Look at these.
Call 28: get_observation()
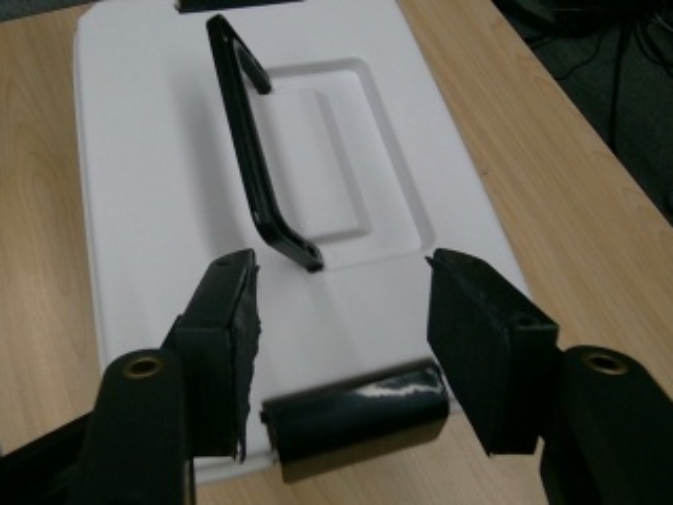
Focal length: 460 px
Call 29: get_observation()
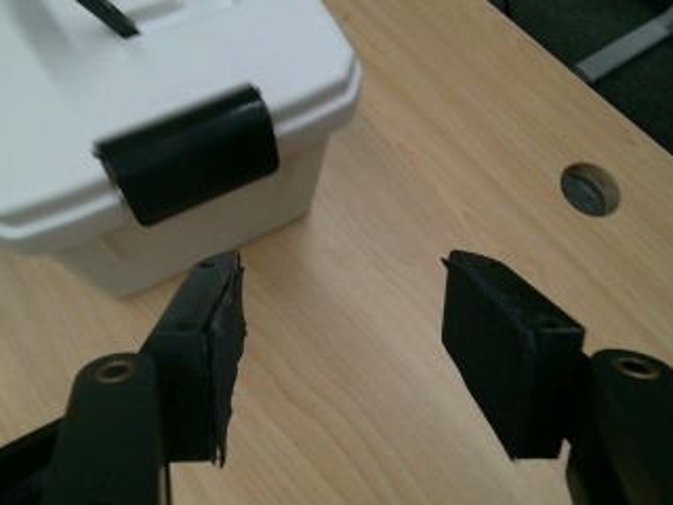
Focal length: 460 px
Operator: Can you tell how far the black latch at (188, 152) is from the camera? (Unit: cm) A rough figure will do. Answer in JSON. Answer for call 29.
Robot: {"result_cm": 18}
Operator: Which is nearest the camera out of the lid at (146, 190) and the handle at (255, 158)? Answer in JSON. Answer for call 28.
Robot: {"result": "handle"}
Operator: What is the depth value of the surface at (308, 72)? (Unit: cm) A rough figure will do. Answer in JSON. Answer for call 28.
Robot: {"result_cm": 23}
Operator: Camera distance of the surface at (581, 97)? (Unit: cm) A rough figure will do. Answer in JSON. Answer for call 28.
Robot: {"result_cm": 140}
